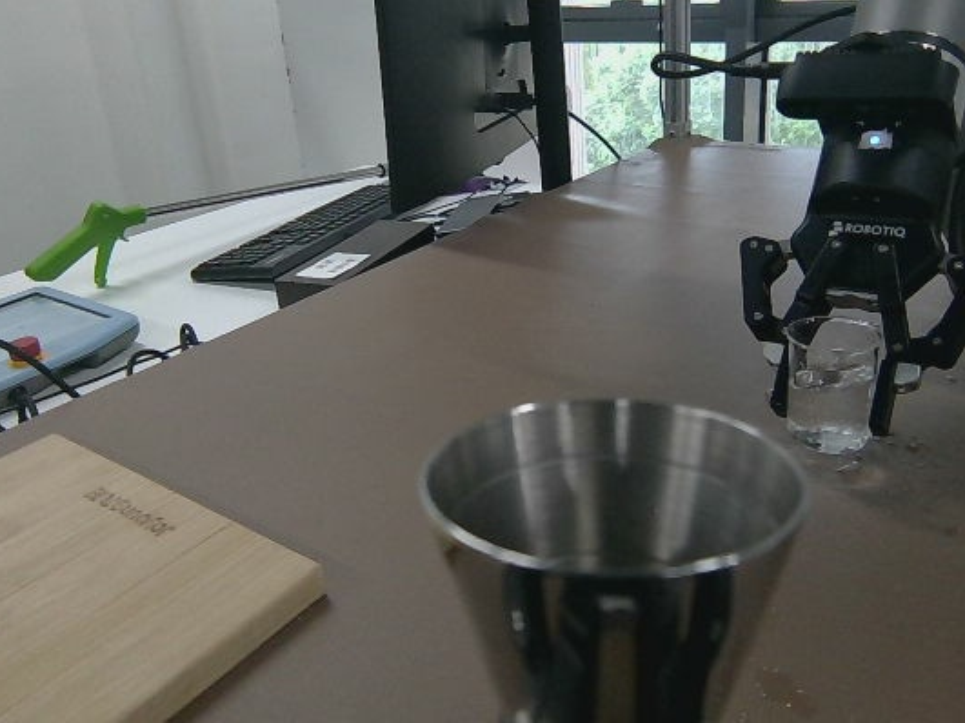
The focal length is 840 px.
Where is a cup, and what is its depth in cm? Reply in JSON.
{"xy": [658, 596], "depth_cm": 18.2}
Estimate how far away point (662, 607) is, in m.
0.183
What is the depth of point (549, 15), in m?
1.027
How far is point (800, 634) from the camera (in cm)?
35.4
